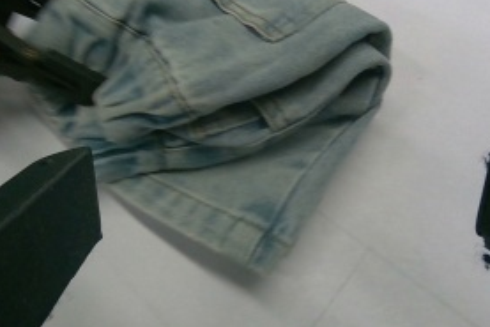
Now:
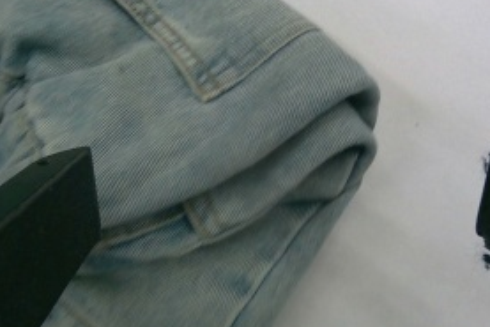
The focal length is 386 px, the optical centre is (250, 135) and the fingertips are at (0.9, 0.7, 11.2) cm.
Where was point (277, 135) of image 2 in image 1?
[327, 53]
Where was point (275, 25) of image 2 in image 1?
out of view
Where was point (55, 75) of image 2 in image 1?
[169, 26]
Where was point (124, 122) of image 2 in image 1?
[223, 48]
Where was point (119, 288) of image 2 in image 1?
[209, 173]
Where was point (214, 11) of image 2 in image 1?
out of view
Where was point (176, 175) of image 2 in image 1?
[261, 75]
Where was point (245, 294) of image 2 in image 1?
[303, 168]
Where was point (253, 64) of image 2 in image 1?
[305, 20]
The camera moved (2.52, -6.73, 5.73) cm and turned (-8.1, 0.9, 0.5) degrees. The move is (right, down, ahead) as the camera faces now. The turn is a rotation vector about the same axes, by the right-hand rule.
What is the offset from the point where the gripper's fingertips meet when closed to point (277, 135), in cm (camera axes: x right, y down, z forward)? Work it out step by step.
Match in image 1: (327, 53)
Lens distortion: small
Without the rotation = (327, 53) rotated by (8.1, -0.9, -0.5) degrees = (323, -7)
Disparity in y = -7 - 135 = -142 px
Pixels from centre = -7 - 135 = -142 px
Depth = (focal length * move down - pixels from centre * move ahead) / disparity = (386 * (-6.73) - (-142) * 5.73) / (-142) = (-2597.78 - (-813.66)) / (-142) = -1784.12 / (-142) = 12.6 cm
Right of the camera = (x - centre x) * depth / focal length = (277 - 250) * 12.6 / 386 = 0.9 cm
Down from the camera = (y - centre y) * depth / focal length = (135 - 135) * 12.6 / 386 = 0.0 cm
Offset = (right, down, depth) - fingertips = (0.9, 0.0, 12.6) - (0.9, 0.7, 11.2) = (0.0, -0.7, 1.4) cm
Between the fingers? maybe
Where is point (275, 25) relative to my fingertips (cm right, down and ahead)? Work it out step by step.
Match in image 1: out of view, so can't triangulate
Depth by eye ≈ 15.4 cm
Right of the camera = (x - centre x) * depth / focal length = (275 - 250) * 15.4 / 386 = 1.0 cm
Down from the camera = (y - centre y) * depth / focal length = (25 - 135) * 15.4 / 386 = -4.4 cm
Offset = (right, down, depth) - fingertips = (1.0, -4.4, 15.4) - (0.9, 0.7, 11.2) = (0.1, -5.1, 4.2) cm
Between the fingers? no
